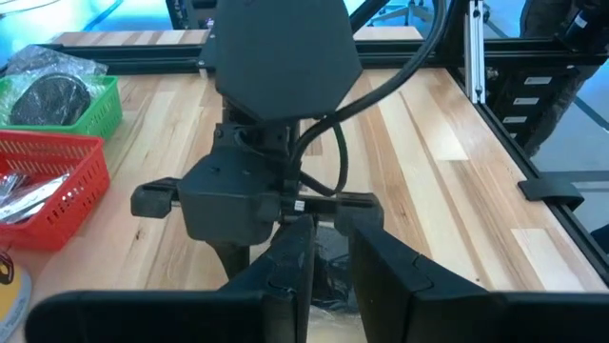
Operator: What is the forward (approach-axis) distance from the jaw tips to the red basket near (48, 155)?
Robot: 22.2 cm.
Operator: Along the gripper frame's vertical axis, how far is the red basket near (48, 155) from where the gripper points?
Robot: 3.9 cm down.
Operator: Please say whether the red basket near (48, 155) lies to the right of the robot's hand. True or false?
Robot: False.
